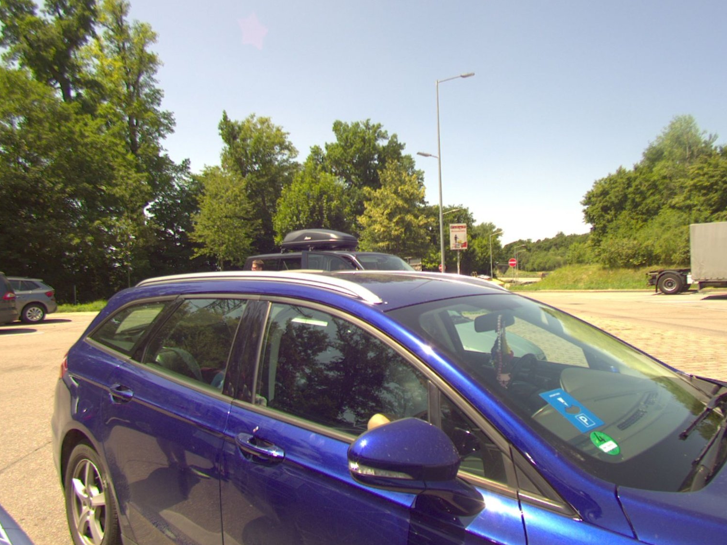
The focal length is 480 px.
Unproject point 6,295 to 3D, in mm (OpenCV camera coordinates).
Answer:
(-9769, 623, 13266)

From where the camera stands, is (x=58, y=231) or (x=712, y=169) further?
(x=712, y=169)

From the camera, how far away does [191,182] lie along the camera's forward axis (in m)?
48.1

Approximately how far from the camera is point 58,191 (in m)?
24.9

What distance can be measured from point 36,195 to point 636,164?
52.0 meters

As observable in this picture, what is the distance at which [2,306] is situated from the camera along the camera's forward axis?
43.1ft

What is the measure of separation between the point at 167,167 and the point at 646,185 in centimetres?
4406

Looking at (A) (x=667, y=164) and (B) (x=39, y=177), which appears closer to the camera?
(B) (x=39, y=177)

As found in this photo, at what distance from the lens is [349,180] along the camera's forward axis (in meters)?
72.7

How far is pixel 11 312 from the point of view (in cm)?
1341

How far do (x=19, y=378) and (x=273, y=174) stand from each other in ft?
149

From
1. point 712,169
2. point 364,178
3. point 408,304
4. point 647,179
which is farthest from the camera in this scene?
point 364,178

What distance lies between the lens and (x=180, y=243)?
38.2 m

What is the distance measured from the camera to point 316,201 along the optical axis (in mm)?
35149

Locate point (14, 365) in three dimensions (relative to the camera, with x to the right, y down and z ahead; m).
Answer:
(-6.01, 1.56, 8.36)

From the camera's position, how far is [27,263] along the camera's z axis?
26.4 metres

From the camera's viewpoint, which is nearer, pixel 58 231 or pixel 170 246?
pixel 58 231

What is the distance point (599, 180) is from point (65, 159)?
47714 millimetres

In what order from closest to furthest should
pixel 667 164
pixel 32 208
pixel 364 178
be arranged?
pixel 32 208 < pixel 667 164 < pixel 364 178

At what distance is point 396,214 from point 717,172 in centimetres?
2713

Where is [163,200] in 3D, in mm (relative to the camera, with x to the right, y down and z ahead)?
(-16414, -5775, 39620)

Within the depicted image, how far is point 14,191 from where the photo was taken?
86.6 feet

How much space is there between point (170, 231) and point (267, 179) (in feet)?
43.9
